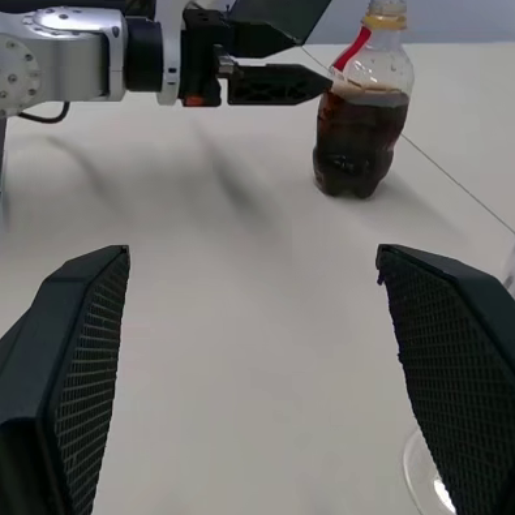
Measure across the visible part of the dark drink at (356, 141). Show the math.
Actual size ≈ 5.8 cm
Edges: (316, 137), (394, 146)
Size in the image = √((394 − 316)² + (146 − 137)²) = 79 px
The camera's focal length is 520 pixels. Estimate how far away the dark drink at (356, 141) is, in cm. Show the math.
Depth = focal length × actual size ÷ size in the image = 520 × 5.8 ÷ 79 = 38.2 cm
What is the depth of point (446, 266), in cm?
8.4
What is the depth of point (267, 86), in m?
0.358
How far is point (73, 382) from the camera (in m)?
0.065
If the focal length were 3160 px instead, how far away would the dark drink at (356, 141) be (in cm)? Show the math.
Depth = focal length × actual size ÷ size in the image = 3160 × 5.8 ÷ 79 = 232.0 cm
